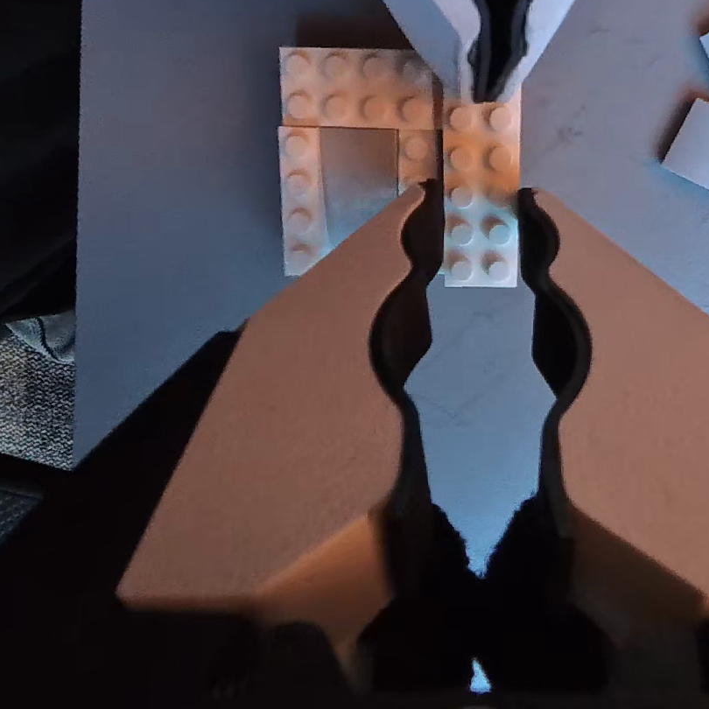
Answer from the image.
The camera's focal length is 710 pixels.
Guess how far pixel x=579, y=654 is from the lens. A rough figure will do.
around 0.19 m
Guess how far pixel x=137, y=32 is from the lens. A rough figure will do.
around 0.16 m
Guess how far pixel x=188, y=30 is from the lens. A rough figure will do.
around 0.16 m
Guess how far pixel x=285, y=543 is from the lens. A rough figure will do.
around 0.07 m
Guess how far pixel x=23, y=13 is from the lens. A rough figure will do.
around 0.17 m
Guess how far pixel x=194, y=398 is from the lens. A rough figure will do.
around 0.09 m
